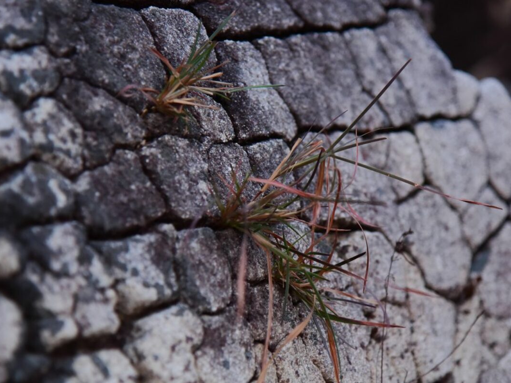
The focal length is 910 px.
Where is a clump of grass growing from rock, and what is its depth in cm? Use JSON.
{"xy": [189, 80], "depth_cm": 74.0}
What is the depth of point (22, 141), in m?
0.656
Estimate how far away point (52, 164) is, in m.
0.669
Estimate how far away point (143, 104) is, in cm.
73.4
